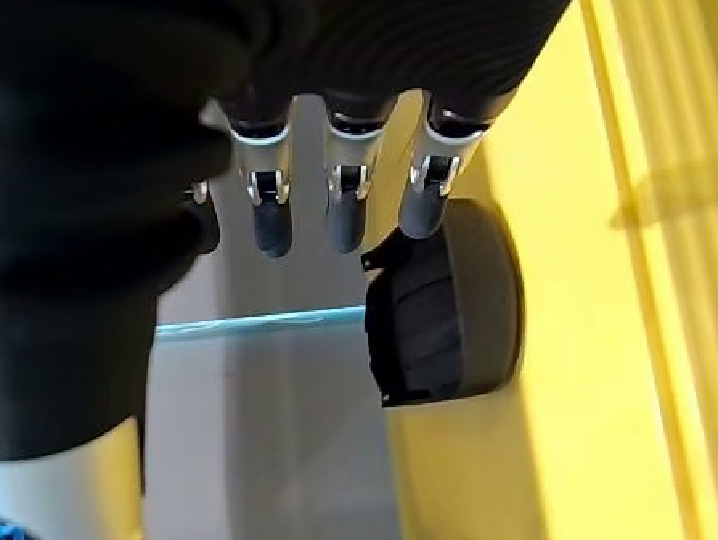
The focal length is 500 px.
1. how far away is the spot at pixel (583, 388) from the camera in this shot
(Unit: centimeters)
29 cm
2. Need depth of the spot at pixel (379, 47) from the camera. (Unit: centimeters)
9 cm
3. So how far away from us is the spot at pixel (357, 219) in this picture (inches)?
8 in
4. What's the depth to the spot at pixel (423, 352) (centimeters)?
48 cm
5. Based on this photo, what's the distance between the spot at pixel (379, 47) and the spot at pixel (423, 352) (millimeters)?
416 mm
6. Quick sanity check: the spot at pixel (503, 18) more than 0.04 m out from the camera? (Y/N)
Y
